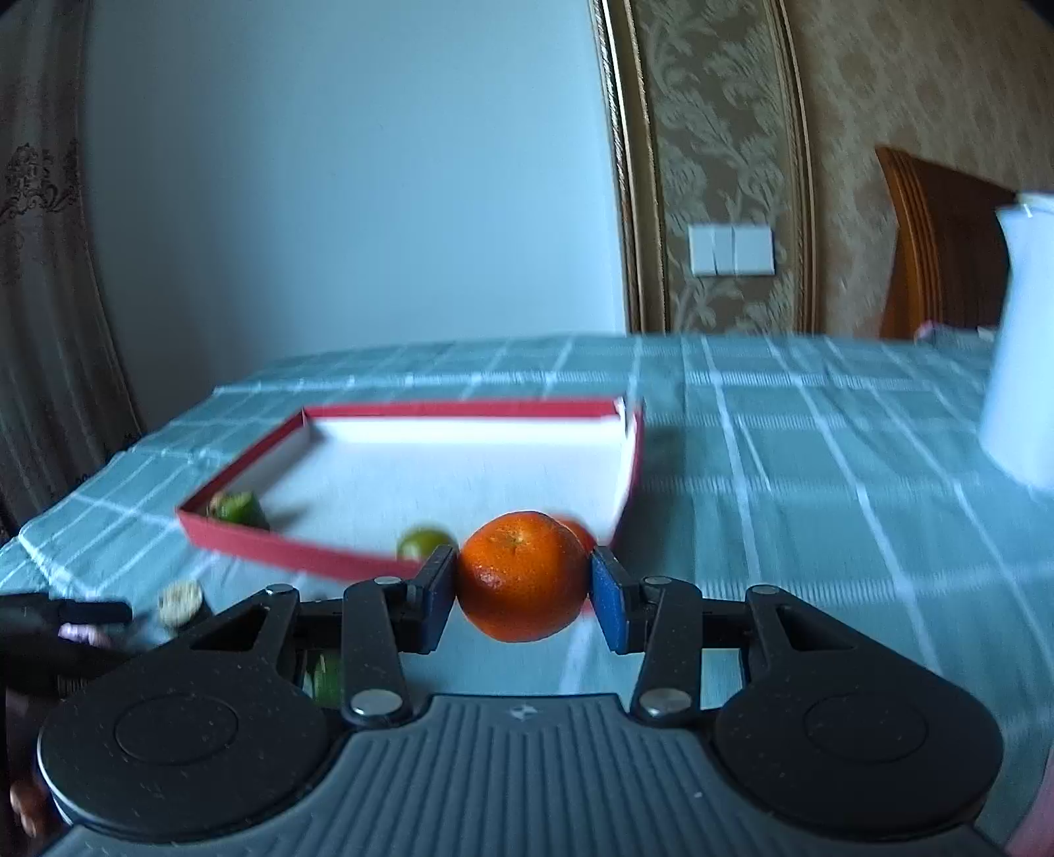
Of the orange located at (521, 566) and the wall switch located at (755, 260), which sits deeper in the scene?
The wall switch

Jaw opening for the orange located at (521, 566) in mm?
33 mm

